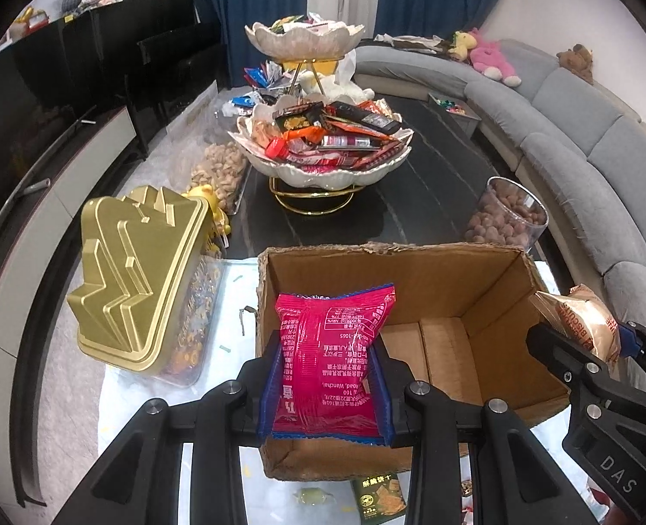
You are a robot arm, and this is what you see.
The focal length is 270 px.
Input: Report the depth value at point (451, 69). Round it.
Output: 126 centimetres
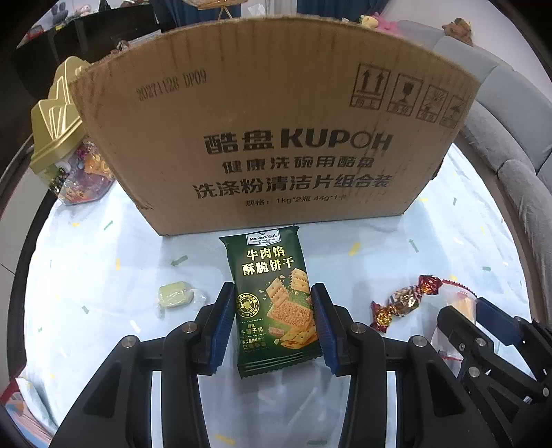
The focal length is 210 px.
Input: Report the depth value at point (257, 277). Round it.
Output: 12 centimetres
